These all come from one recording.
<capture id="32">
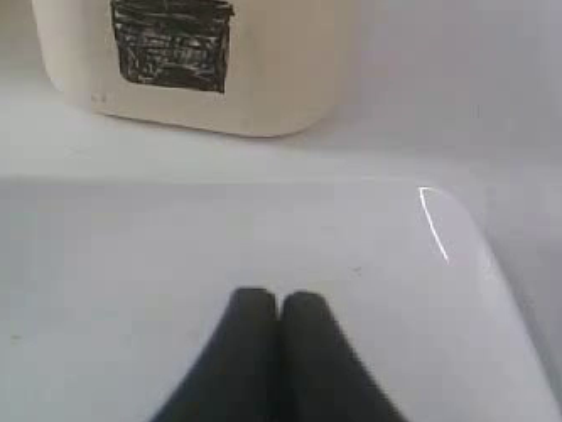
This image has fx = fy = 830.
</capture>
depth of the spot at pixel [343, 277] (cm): 35
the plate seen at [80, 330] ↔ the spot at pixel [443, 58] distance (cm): 28
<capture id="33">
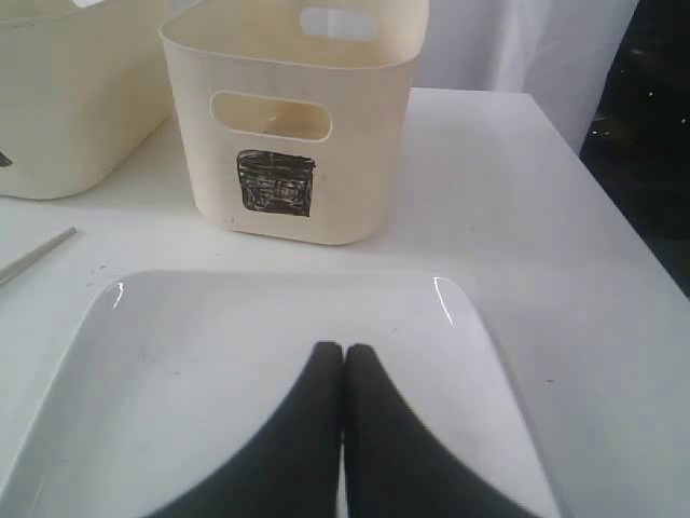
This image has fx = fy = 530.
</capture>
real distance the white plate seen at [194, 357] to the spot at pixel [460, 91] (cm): 54
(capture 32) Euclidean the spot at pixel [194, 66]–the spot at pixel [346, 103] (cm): 10
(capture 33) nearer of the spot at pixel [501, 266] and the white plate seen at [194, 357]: white plate seen at [194, 357]
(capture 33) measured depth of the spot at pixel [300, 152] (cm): 37
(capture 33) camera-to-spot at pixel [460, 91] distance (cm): 72
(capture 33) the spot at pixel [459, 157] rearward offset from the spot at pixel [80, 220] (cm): 11
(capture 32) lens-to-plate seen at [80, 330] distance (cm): 33
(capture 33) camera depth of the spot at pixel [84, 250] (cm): 42
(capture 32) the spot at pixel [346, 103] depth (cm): 46
